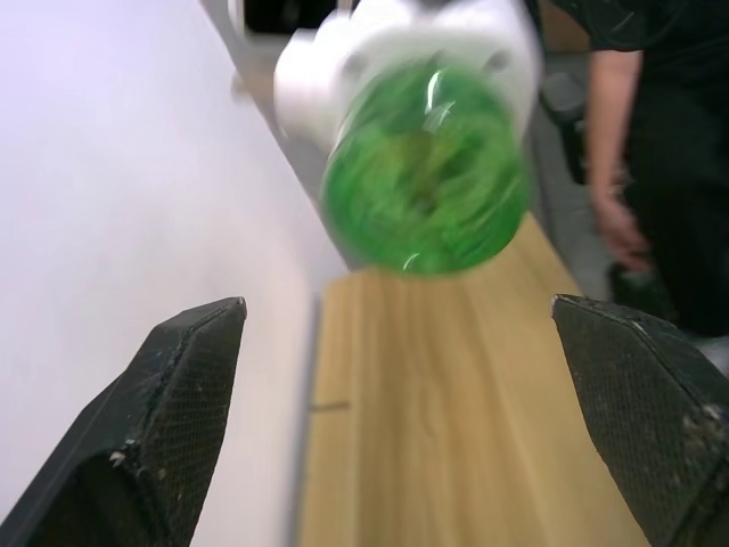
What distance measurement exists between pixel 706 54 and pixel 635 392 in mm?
1081

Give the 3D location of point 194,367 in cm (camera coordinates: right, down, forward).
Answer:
(-2.7, 1.5, 7.2)

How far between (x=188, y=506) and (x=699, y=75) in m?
1.115

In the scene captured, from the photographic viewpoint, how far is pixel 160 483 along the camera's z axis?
0.061 m

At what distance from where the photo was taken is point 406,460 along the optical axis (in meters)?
0.374

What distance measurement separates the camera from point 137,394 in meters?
0.063

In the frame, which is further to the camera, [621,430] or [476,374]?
[476,374]

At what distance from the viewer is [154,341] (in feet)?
0.245

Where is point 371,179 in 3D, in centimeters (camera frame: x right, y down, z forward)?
(0.3, -2.0, 9.8)

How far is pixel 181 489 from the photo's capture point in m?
0.067

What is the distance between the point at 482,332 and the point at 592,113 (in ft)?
2.201

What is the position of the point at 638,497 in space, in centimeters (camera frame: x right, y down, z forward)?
(4.5, 3.7, 7.2)

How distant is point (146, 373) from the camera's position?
67 mm

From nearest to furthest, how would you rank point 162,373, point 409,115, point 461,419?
point 162,373, point 409,115, point 461,419

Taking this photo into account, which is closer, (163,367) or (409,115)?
(163,367)

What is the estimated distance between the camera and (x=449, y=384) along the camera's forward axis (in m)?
0.411

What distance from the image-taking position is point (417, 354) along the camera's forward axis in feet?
1.474

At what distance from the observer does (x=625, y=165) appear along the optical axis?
2.876 ft

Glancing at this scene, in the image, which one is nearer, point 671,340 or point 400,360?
point 671,340

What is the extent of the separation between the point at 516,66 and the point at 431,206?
51mm

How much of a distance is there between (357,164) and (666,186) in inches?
37.84

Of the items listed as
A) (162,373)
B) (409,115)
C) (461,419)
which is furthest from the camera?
(461,419)

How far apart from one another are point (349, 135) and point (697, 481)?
8.6 cm
